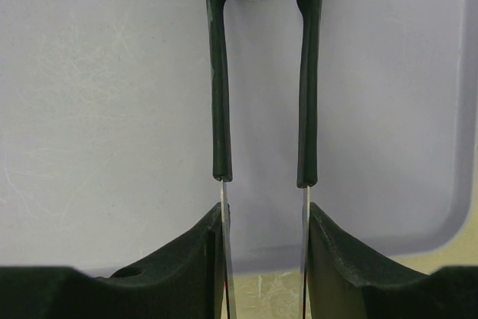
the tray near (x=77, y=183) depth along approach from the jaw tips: 2.2 centimetres
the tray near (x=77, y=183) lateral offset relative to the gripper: Left 9.9 centimetres
